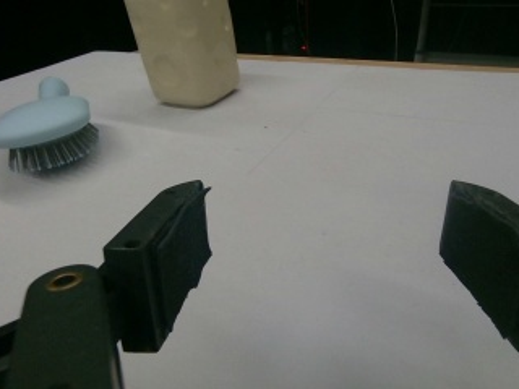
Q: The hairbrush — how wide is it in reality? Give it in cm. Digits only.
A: 5.6
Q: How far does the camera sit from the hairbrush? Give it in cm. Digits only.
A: 24.9
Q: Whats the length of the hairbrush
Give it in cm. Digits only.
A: 8.2
